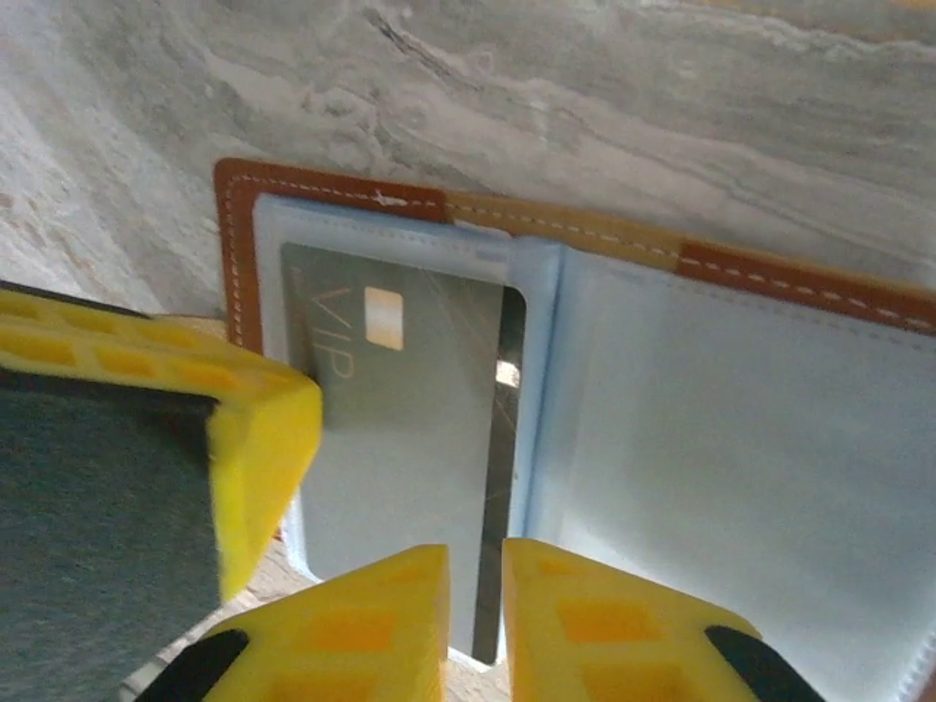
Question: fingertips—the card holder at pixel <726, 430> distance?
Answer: The card holder at pixel <726, 430> is 4.6 cm away.

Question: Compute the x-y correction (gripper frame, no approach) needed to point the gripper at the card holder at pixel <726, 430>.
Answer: In the gripper frame, pointing the fingers straight at the card holder at pixel <726, 430> calls for a shift of 4.0 cm right and 2.2 cm up.

